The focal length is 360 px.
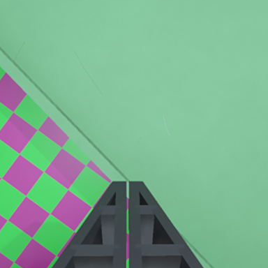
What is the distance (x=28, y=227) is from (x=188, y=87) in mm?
87

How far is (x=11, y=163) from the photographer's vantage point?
5.76 inches

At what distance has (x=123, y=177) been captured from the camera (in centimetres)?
13.6

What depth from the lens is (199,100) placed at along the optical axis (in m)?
0.145

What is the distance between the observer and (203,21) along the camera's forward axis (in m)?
0.144

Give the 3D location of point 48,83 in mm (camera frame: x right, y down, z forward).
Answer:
(-34, -20, 143)

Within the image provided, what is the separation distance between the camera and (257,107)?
0.146m

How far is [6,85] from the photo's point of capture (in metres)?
0.146

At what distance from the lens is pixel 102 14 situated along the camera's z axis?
143mm

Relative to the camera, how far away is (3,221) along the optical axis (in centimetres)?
14.7

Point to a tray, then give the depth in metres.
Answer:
(192, 91), 0.145 metres

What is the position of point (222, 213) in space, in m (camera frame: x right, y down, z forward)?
(0.036, 0.033, 0.147)
